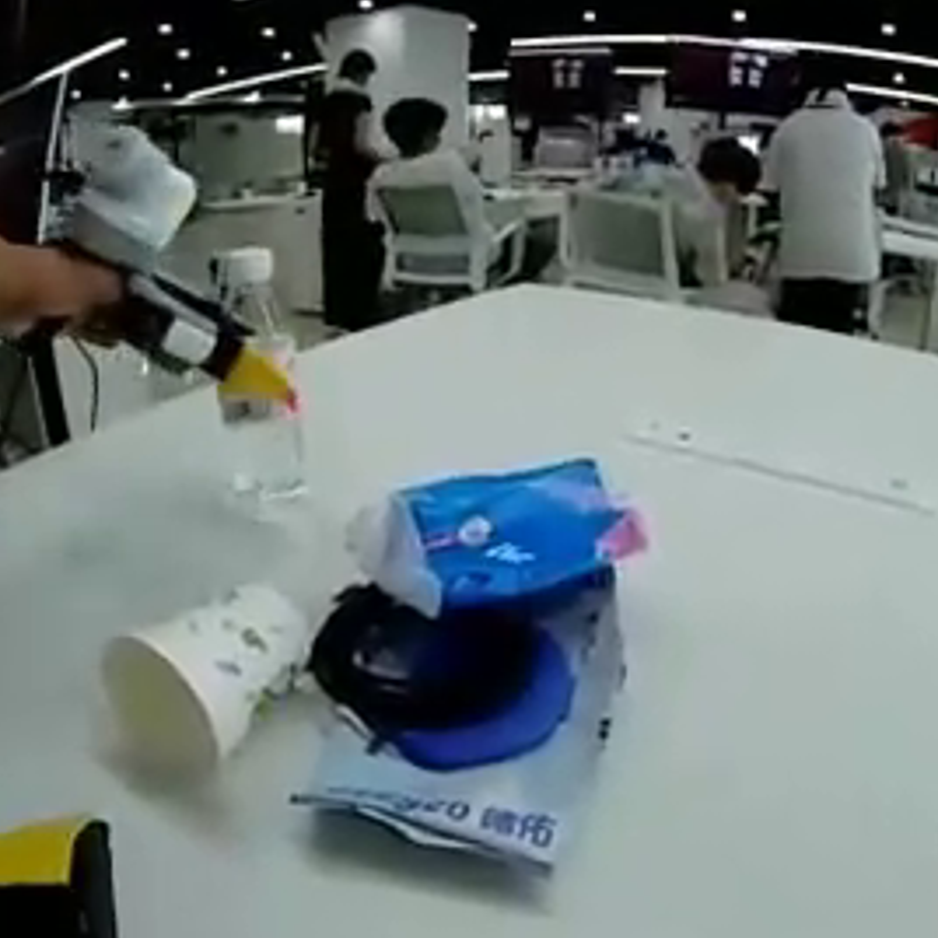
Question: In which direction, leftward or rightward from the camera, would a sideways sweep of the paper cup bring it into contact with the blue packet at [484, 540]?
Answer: rightward

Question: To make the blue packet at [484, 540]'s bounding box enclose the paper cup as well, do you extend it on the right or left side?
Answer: left

